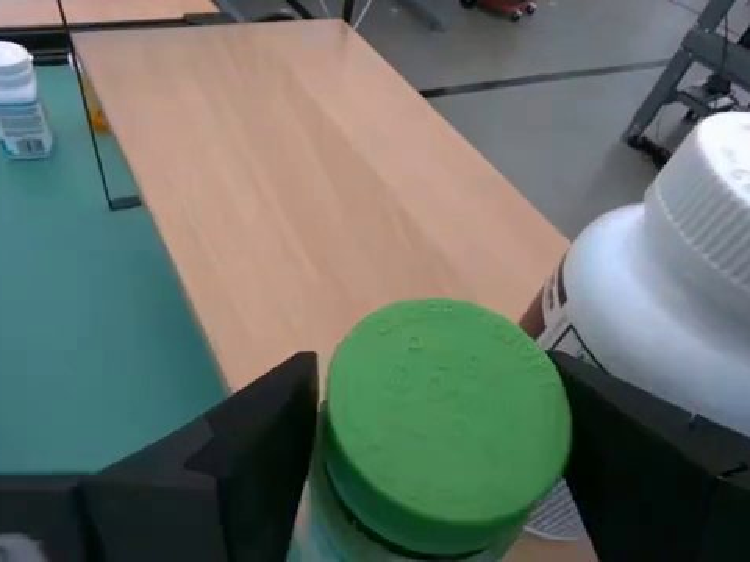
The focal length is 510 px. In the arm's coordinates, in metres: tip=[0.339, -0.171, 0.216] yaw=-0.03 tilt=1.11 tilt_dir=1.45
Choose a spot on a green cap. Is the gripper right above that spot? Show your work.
Green cap: pixel (447, 428)
Spot straight below the gripper: (428, 369)
Offset right in the image ≈ -0.003 m
Offset up in the image ≈ -0.023 m
Image right, in the arm's axes = (cos(yaw), sin(yaw)) = (cos(-0.03), sin(-0.03)) = (1.000, -0.030)
Image up, in the arm's axes = (-sin(yaw), cos(yaw)) = (0.030, 1.000)
Move = offset right · image right + offset up · image up = -0.003 · (1.000, -0.030) + (-0.023) · (0.030, 1.000) = (-0.004, -0.023) m
Goal = tip + move = (0.339, -0.171) + (-0.004, -0.023) = (0.335, -0.194) m
Distance to move = √((-0.004)² + (-0.023)²) = 0.023 m
Lined up (within 0.02 m)? 0.023 ≥ 0.02, so no
